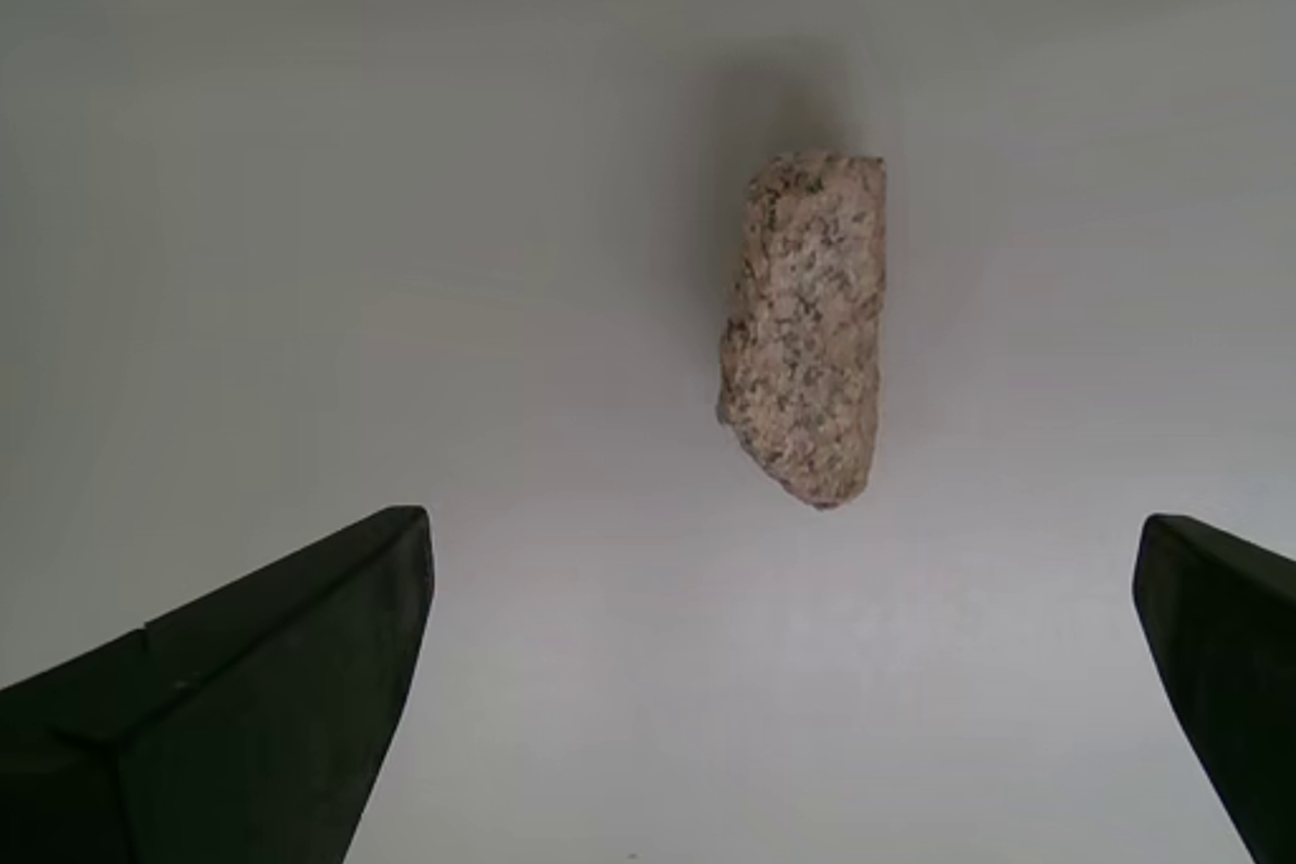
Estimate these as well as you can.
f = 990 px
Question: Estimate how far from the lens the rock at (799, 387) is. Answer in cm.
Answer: approx. 16.4 cm

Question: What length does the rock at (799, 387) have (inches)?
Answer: approx. 2.3 in

